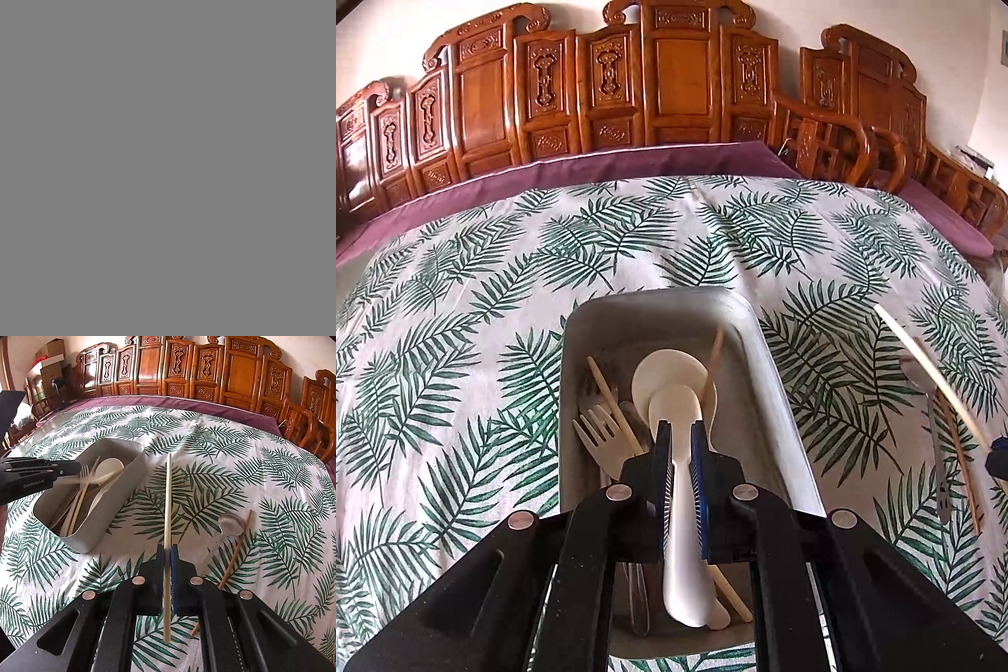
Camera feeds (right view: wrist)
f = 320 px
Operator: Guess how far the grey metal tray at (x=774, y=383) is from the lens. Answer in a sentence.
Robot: The depth is 17.2 centimeters.
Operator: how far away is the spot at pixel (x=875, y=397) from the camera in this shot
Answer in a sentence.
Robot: Its depth is about 22.0 centimeters.
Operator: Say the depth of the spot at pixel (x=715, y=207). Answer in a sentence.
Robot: That's 40.6 centimeters.
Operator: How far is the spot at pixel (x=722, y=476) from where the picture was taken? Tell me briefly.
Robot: 9.0 centimeters.
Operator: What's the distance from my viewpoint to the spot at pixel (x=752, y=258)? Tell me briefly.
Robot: Roughly 33.1 centimeters from the viewpoint.
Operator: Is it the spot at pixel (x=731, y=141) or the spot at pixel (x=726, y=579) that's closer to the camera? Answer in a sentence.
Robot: I'd say the spot at pixel (x=726, y=579).
